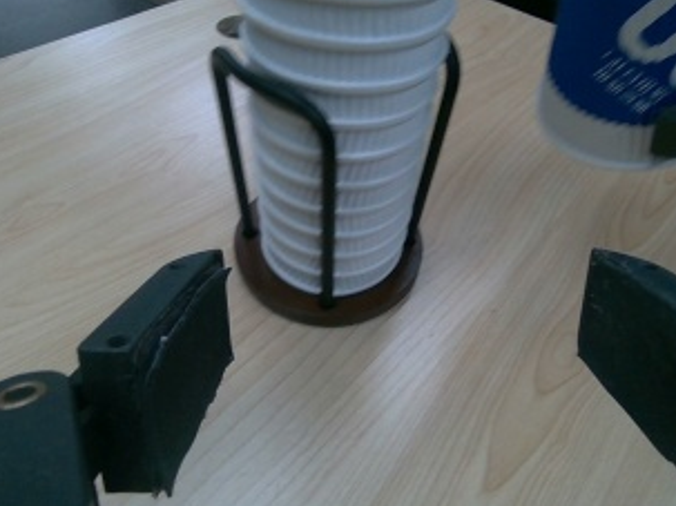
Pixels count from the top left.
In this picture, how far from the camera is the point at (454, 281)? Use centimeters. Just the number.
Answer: 27.8
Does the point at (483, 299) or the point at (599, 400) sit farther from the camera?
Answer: point at (483, 299)
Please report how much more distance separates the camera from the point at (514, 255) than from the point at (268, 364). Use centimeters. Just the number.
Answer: 5.3
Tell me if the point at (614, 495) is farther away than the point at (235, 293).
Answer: No.
